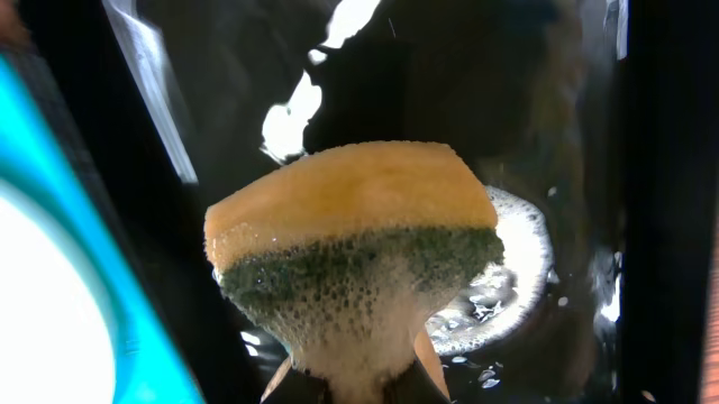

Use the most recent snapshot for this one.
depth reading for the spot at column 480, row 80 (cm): 13.1
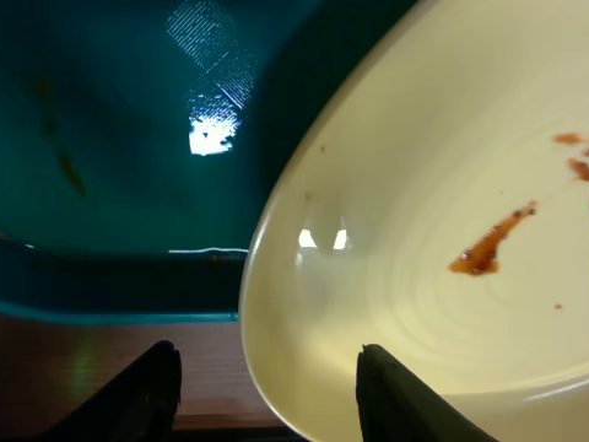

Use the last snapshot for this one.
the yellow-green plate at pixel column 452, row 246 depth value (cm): 11.1
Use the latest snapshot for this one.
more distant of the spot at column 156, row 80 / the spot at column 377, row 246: spot at column 377, row 246
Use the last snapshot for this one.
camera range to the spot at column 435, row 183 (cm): 9.8
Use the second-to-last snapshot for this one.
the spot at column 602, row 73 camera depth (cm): 12.8
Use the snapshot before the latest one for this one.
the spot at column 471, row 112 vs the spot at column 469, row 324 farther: spot at column 469, row 324
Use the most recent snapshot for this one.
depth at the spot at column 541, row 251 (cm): 11.7
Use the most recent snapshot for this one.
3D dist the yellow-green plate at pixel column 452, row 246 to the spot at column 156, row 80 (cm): 8.6
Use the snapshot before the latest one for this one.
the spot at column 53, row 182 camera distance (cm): 14.8
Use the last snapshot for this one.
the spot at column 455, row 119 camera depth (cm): 8.8
